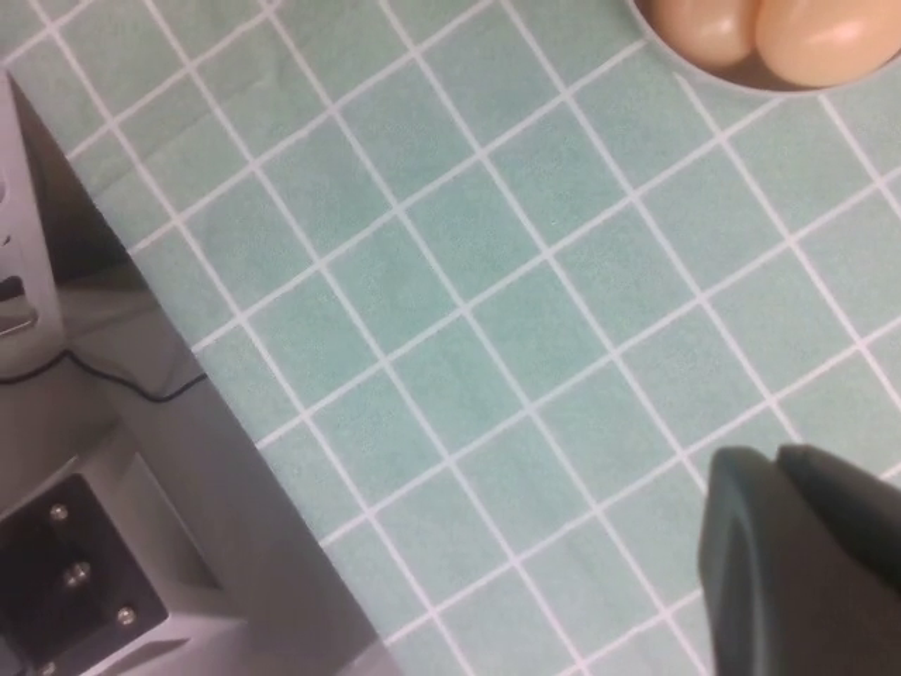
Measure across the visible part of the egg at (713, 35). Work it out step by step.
Real size ≈ 3.1 cm
Endpoints: (659, 35), (753, 35)
Size in the image = 753 − 659 = 94 px
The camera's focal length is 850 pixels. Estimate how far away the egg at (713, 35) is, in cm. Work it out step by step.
Depth = focal length × real size ÷ size in the image = 850 × 3.1 ÷ 94 = 28.0 cm
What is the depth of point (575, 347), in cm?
33.7
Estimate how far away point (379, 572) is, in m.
0.348
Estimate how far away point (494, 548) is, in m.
0.343
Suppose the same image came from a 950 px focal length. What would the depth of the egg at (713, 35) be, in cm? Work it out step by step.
Depth = focal length × real size ÷ size in the image = 950 × 3.1 ÷ 94 = 31.3 cm
